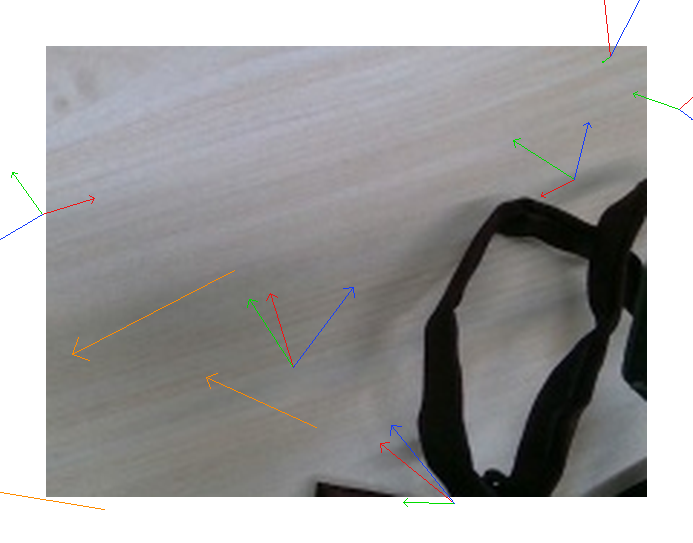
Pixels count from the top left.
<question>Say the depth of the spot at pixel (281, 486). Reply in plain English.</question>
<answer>Approximately 15.8 cm.</answer>
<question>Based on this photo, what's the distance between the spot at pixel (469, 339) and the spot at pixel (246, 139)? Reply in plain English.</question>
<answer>Close to 8.2 cm.</answer>
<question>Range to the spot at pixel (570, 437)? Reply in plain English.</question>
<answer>Around 17.2 cm.</answer>
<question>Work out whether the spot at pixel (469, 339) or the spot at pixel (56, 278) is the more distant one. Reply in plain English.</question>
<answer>The spot at pixel (469, 339), by depth.</answer>
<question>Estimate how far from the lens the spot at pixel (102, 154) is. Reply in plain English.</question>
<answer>Estimated at 16.0 cm.</answer>
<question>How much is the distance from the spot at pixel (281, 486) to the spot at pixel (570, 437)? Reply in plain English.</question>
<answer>approx 7.6 cm</answer>
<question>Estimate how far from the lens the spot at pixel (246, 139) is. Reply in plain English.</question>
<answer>Approximately 17.0 cm.</answer>
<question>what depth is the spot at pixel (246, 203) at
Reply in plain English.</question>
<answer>The spot at pixel (246, 203) sits about 16.7 cm away.</answer>
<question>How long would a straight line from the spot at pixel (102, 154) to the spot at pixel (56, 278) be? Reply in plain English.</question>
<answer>It comes to 3.5 cm.</answer>
